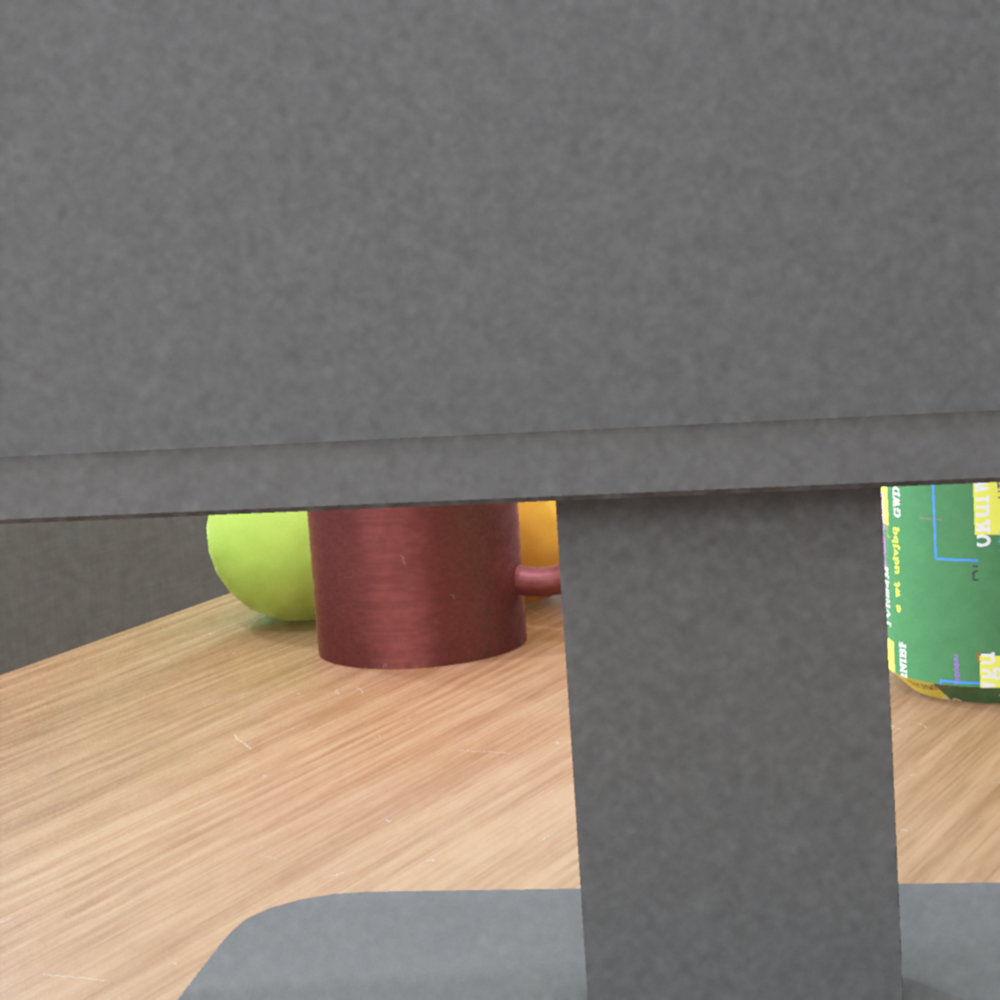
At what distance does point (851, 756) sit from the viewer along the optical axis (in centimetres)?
40.2

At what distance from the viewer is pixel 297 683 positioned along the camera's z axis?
2.440 feet

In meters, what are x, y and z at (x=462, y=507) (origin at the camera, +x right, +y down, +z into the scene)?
(-0.012, 0.002, 0.749)

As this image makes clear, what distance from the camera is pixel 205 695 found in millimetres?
736

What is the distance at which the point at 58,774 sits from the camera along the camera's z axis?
0.653 m

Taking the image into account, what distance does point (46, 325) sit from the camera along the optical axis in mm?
401

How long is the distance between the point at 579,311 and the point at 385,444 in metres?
0.040

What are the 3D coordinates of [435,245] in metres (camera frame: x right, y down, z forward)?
(-0.011, -0.042, 0.388)

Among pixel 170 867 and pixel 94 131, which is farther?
pixel 170 867

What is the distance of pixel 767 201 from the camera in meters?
0.379

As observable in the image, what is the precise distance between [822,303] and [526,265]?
0.160 ft

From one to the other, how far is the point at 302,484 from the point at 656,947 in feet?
0.336

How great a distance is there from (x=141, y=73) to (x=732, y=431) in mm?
115

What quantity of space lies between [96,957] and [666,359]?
0.203 metres

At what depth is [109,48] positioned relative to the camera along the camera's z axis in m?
0.391

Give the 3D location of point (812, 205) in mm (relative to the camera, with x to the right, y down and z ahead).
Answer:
(50, -47, 378)

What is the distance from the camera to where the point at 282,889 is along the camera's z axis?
53.9cm

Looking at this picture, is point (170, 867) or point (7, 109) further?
point (170, 867)

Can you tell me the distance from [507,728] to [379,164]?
1.011 ft

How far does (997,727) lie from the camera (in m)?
0.636
